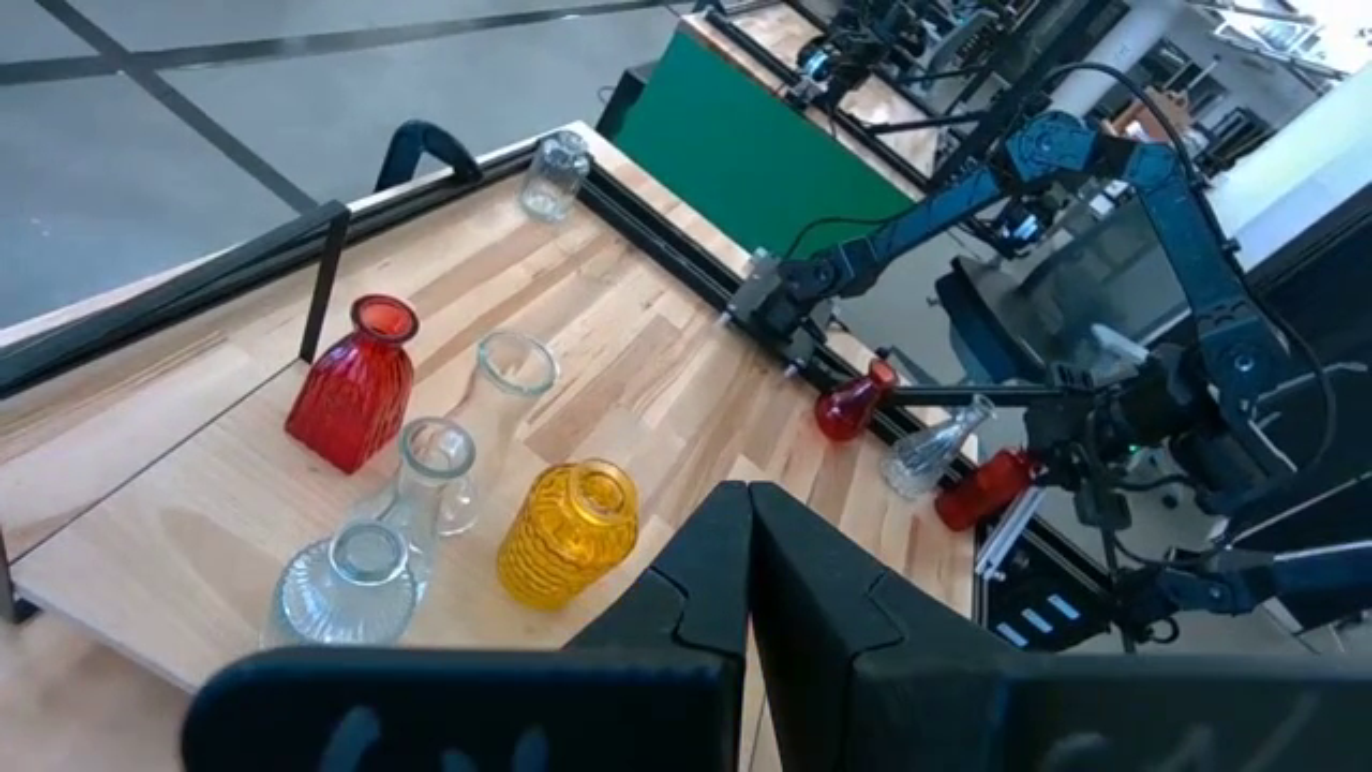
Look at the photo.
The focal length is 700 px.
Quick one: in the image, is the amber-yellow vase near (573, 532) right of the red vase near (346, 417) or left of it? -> right
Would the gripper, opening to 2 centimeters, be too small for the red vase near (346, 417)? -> Yes
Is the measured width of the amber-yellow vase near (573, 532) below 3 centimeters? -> No
